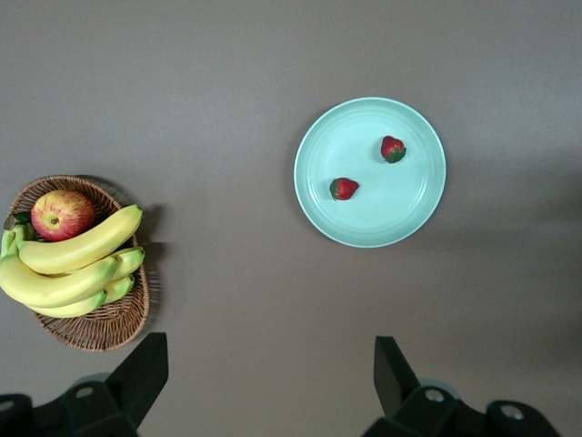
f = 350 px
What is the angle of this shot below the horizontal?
77 deg

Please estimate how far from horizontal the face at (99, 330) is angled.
29 deg

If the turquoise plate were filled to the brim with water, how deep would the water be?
16 millimetres

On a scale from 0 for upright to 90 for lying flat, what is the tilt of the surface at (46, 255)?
68 deg

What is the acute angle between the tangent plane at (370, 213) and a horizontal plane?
4 deg

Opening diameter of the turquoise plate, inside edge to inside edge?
188 millimetres

